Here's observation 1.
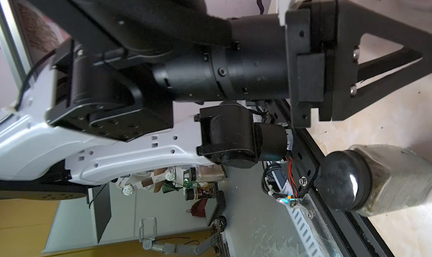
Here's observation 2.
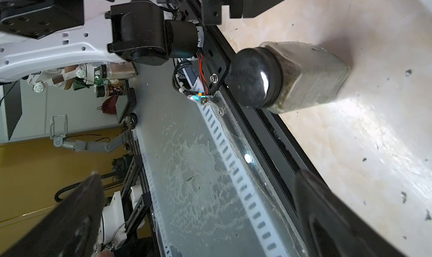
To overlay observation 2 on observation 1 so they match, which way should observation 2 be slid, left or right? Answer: Right.
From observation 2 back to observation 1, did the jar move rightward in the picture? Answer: Yes.
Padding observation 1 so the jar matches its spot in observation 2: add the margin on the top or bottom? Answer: Bottom.
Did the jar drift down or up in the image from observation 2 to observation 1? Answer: Down.
